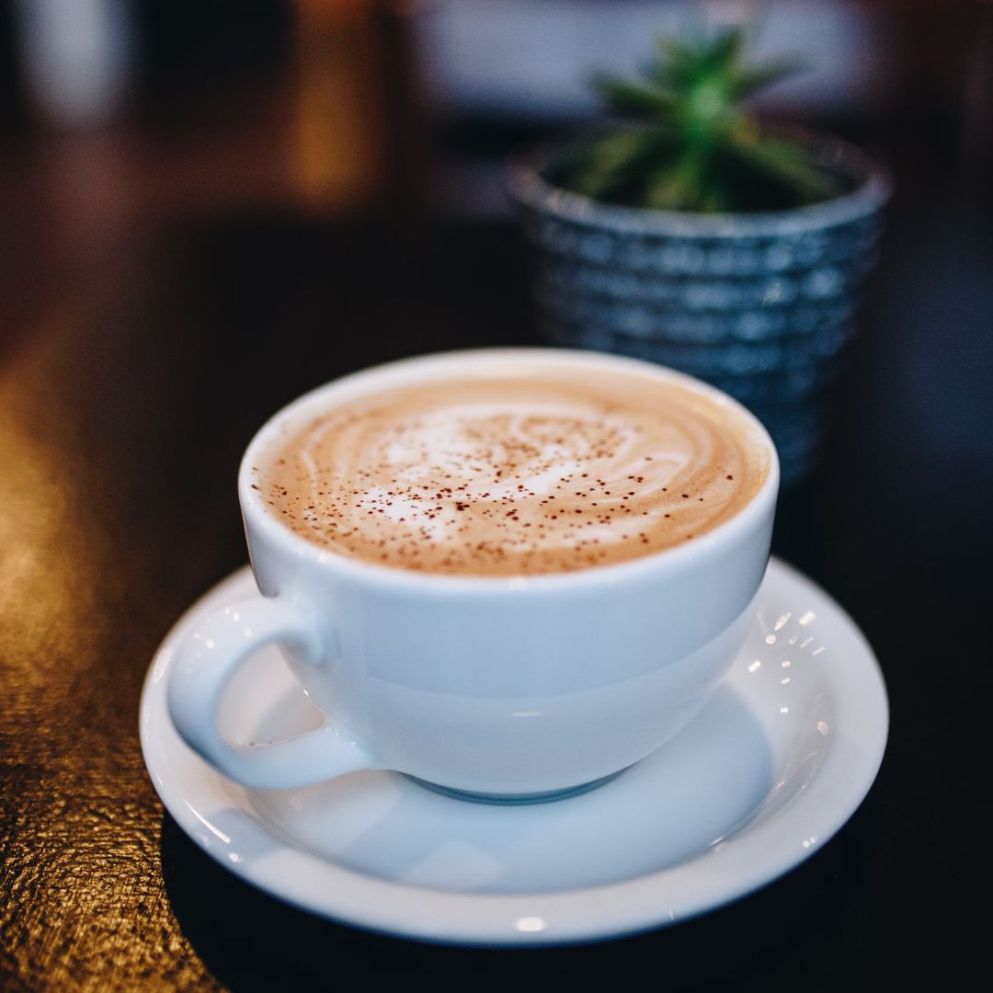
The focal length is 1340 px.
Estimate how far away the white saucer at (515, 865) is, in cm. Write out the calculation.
Opposite edges: (144, 762), (887, 748)
True size ≈ 13.5 cm
Apparent size = √((887 − 144)² + (762 − 748)²) = 743 px
Distance from the camera = focal length × true size / apparent size = 1340 × 13.5 / 743 = 24.3 cm
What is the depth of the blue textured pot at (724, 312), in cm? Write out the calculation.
Opposite edges: (514, 196), (889, 196)
True size ≈ 10.2 cm
Apparent size = 889 − 514 = 375 px
Distance from the camera = focal length × true size / apparent size = 1340 × 10.2 / 375 = 36.4 cm
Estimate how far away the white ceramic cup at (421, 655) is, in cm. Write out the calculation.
Opposite edges: (186, 629), (747, 625)
True size ≈ 9.7 cm
Apparent size = √((747 − 186)² + (629 − 625)²) = 561 px
Distance from the camera = focal length × true size / apparent size = 1340 × 9.7 / 561 = 23.2 cm
